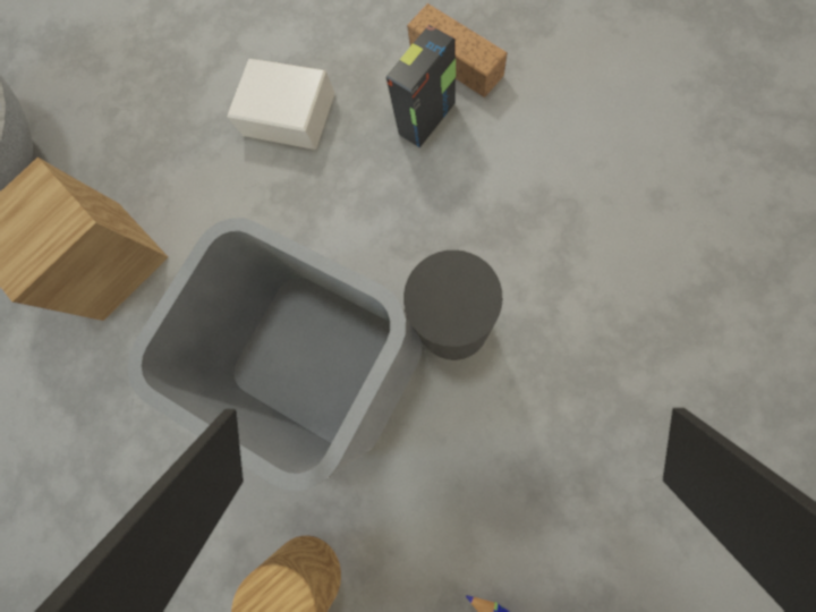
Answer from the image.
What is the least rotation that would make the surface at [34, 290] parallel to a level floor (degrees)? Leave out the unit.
89
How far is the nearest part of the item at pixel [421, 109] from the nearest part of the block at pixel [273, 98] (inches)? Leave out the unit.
2.0
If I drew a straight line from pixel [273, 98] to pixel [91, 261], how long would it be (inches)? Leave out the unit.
5.5
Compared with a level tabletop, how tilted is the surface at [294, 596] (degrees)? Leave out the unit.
0
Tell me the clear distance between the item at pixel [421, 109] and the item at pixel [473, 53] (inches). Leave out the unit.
0.5
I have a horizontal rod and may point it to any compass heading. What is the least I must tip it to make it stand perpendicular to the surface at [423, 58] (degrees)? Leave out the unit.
90
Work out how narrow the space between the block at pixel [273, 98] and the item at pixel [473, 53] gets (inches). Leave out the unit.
2.3
